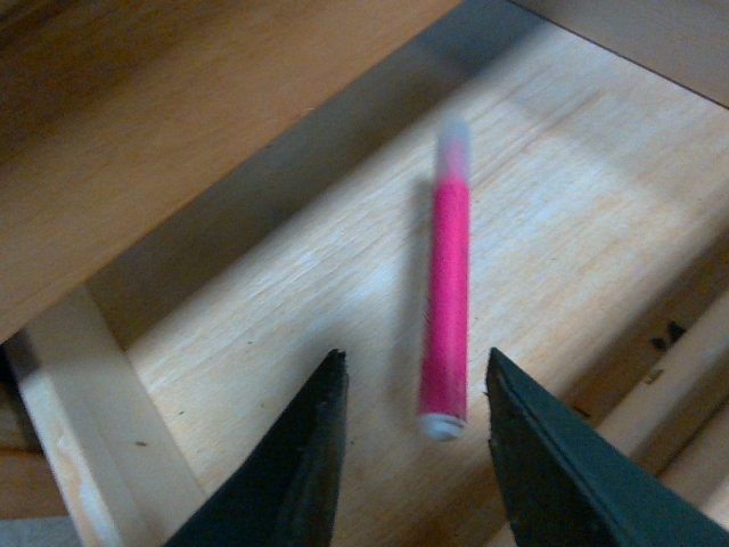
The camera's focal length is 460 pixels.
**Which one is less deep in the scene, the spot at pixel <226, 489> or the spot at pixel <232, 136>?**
the spot at pixel <226, 489>

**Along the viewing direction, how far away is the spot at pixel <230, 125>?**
around 5.2in

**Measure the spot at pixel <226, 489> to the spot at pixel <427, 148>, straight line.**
around 10.0in

